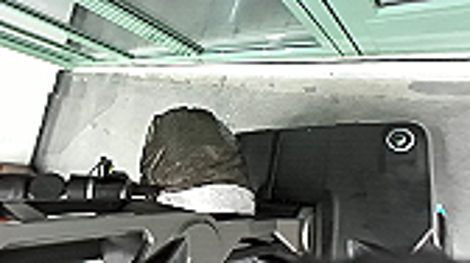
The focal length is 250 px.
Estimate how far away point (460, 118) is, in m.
0.697
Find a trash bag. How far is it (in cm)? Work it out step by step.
Position in the image: (191, 158)
Endpoints: (143, 150), (235, 145)
Size in the image = sqrt((235 - 143)**2 + (150 - 145)**2) = 92 px
Real size ~ 24.1 cm
Depth = focal length * real size / size in the image = 250 * 24.1 / 92 = 65.5 cm
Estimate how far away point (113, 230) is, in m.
0.278
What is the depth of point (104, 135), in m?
2.348
